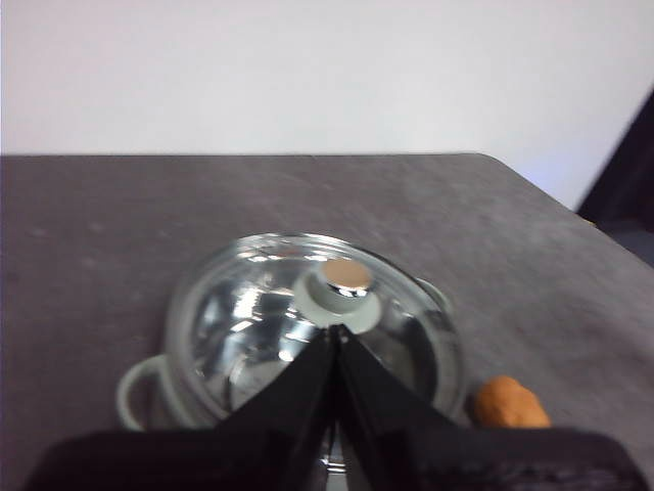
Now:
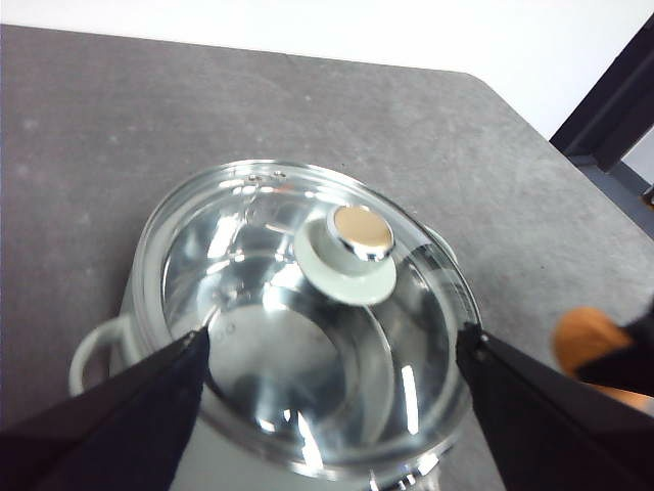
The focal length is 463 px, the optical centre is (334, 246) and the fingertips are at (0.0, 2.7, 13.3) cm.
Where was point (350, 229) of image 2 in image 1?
[336, 275]
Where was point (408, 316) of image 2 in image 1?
[397, 342]
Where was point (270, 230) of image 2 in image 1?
[282, 295]
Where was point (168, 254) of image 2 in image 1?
[197, 314]
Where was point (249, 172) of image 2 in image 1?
[262, 245]
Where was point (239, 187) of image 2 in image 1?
[253, 258]
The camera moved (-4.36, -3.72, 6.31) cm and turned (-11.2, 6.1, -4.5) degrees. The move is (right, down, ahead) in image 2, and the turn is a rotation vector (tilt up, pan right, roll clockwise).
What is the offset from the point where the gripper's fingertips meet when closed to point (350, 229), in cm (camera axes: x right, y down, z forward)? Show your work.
Same point in image 1: (336, 275)
Lens distortion: small
With the camera's turn undone = (336, 275) rotated by (11.2, -6.1, 4.5) degrees = (288, 182)
Shift in x = 288 - 350 = -62 px
Pixels from centre = 288 - 334 = -46 px
Depth = (focal length * move right - pixels from centre * move ahead) / shift = (463 * (-4.36) - (-46) * 6.31) / (-62) = (-2018.68 - (-290.26)) / (-62) = -1728.42 / (-62) = 27.9 cm
Right of the camera = (x - centre x) * depth / focal length = (350 - 334) * 27.9 / 463 = 1.0 cm
Down from the camera = (y - centre y) * depth / focal length = (229 - 246) * 27.9 / 463 = -1.0 cm
From the fingertips = (right, down, depth) - fingertips = (1.0, -1.0, 27.9) - (0.0, 2.7, 13.3) = (1.0, -3.7, 14.6) cm
Would the fingertips close on that exact spot? no
